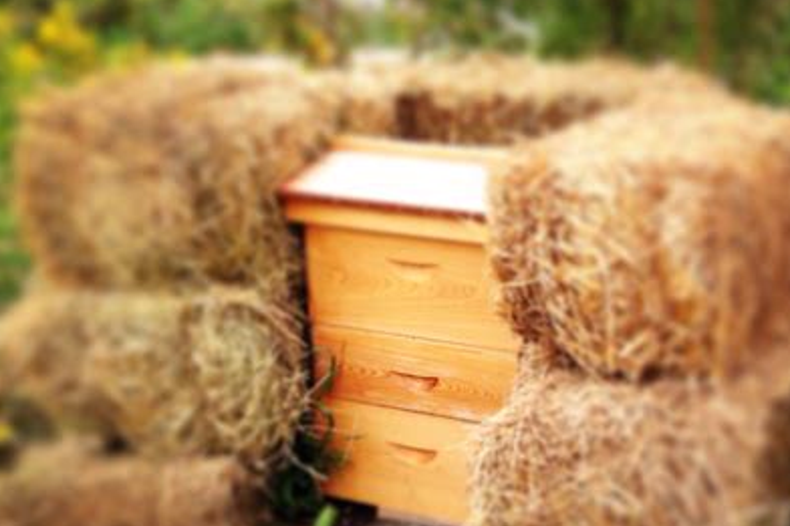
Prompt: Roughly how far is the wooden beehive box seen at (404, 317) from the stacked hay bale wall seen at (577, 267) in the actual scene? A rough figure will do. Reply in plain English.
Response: A string stretched from the wooden beehive box seen at (404, 317) to the stacked hay bale wall seen at (577, 267) would measure 1 foot.

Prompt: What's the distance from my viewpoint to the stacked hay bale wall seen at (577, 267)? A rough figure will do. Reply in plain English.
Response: The distance from the camera to the stacked hay bale wall seen at (577, 267) comes out to 11 feet.

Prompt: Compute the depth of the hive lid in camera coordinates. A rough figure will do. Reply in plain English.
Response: Measured from the camera, the hive lid is 12 feet away.

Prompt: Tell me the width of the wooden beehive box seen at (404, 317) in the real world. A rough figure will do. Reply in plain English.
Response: The width across the wooden beehive box seen at (404, 317) works out to 1 foot.

